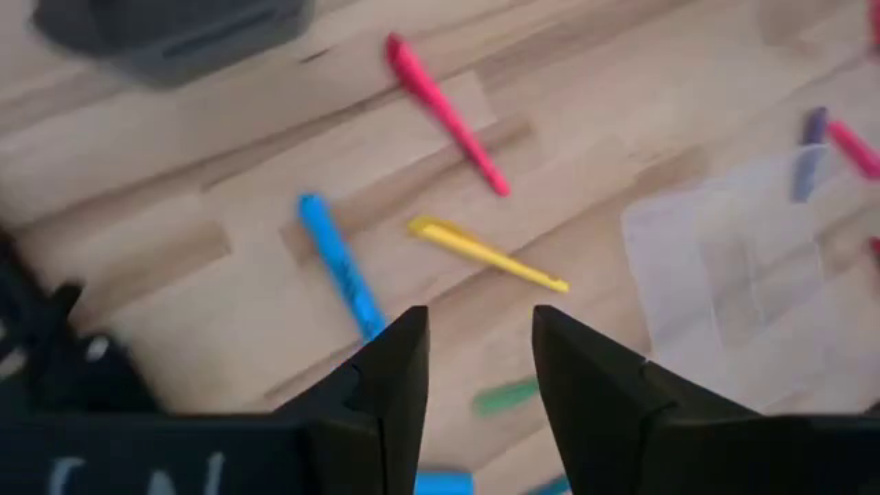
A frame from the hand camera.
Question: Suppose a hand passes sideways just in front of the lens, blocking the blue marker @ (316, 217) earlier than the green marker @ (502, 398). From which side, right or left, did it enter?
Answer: Left.

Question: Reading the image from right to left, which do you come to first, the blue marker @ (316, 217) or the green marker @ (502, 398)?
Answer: The green marker.

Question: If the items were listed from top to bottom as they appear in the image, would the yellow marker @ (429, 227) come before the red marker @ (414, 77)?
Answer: No.

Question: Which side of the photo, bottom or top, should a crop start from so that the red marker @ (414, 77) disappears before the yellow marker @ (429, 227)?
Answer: Top.

